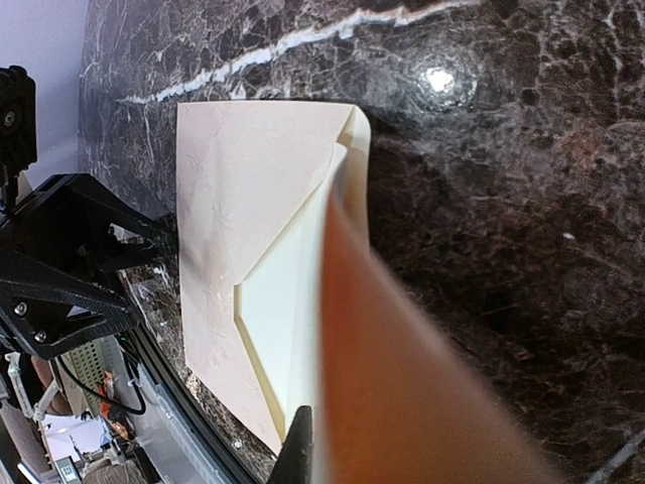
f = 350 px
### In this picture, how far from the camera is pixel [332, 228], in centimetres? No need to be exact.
It's roughly 9 centimetres from the lens.

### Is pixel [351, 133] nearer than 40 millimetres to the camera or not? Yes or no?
No

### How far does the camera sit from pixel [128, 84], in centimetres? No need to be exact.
21 centimetres from the camera.

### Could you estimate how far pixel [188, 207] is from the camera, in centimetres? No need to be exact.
Roughly 16 centimetres from the viewpoint.

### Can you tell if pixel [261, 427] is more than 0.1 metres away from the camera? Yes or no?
Yes

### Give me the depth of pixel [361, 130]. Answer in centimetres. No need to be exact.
It's 8 centimetres away.

